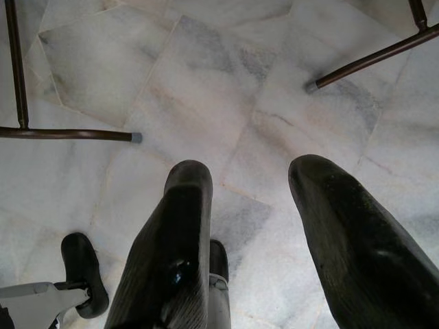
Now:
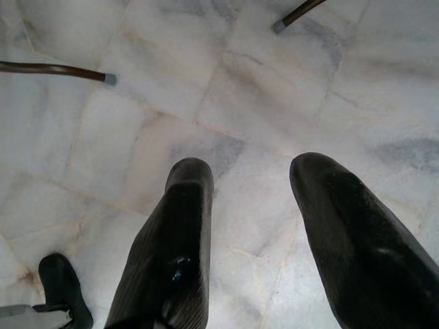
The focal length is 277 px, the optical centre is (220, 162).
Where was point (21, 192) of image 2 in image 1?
[45, 250]
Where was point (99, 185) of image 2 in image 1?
[122, 246]
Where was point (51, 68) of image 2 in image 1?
[79, 133]
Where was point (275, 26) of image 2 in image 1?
[307, 87]
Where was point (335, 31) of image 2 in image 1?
[370, 92]
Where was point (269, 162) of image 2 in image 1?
[296, 229]
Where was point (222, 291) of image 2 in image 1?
out of view
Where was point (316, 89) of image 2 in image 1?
[348, 153]
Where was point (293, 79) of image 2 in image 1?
[324, 142]
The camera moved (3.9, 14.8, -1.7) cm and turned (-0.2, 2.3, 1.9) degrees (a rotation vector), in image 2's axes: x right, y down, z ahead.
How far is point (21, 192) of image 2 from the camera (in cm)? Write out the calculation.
In image 1: (45, 250)
Lens distortion: small
Corrected for the turn = (45, 250) rotated by (0.2, -2.3, -1.9) degrees = (32, 257)
Shift in y = 257 - 192 = 65 px
Pixels from centre = 257 - 162 = 95 px
Depth = (focal length · move down - pixels from centre · move ahead) / shift = (277 · 14.8 - 95 · (-1.7)) / 65 = (4099.6 - (-161.5)) / 65 = 4261.1 / 65 = 65.6 cm
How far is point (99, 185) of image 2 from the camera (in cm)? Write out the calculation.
In image 1: (122, 246)
Lens distortion: small
Corrected for the turn = (122, 246) rotated by (0.2, -2.3, -1.9) degrees = (112, 250)
Shift in y = 250 - 185 = 65 px
Pixels from centre = 250 - 162 = 88 px
Depth = (focal length · move down - pixels from centre · move ahead) / shift = (277 · 14.8 - 88 · (-1.7)) / 65 = (4099.6 - (-149.6)) / 65 = 4249.2 / 65 = 65.4 cm
